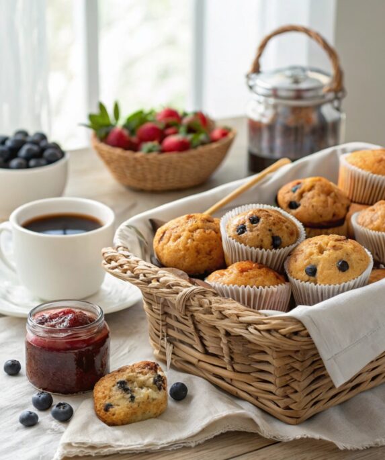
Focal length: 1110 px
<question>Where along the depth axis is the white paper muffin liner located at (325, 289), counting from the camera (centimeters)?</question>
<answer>96.7</answer>
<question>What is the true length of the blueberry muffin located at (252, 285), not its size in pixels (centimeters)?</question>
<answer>7.2</answer>
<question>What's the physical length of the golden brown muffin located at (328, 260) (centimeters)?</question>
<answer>7.2</answer>
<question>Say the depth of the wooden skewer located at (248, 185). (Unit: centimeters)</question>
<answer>114.9</answer>
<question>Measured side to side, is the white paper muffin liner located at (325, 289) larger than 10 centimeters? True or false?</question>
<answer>false</answer>
